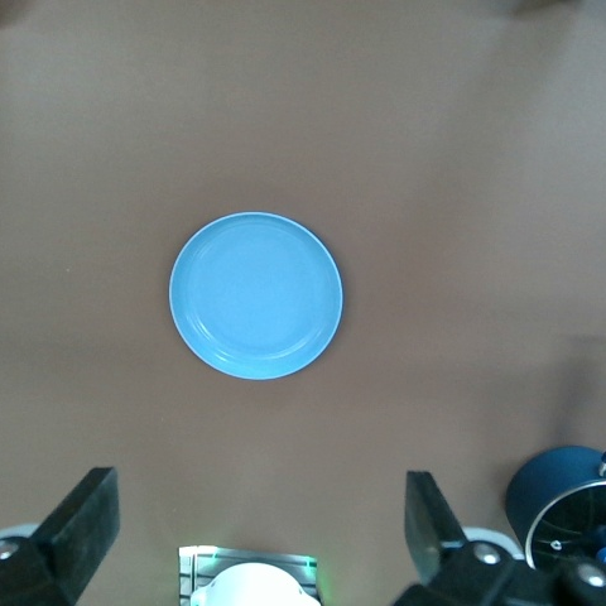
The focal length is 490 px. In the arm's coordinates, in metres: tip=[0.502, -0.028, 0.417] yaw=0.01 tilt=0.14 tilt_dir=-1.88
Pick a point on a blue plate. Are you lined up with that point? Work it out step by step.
Blue plate: pixel (254, 284)
Going straight down, the gripper lands at: (301, 267)
Gap right in the picture: about -0.055 m
Gap up in the picture: about -0.020 m
Picture right, in the arm's axes = (cos(yaw), sin(yaw)) = (cos(0.01), sin(0.01)) = (1.000, 0.010)
Picture up, in the arm's axes = (-sin(yaw), cos(yaw)) = (-0.010, 1.000)
Move = gap right * picture right + gap up * picture up = -0.055 * (1.000, 0.010) + (-0.020) * (-0.010, 1.000) = (-0.055, -0.021) m
Target = tip + move = (0.502, -0.028) + (-0.055, -0.021) = (0.447, -0.049) m
Distance to move = sqrt((-0.055)^2 + (-0.021)^2) = 0.059 m
Lined up (within 0.02 m)? 0.059 >= 0.02, so no
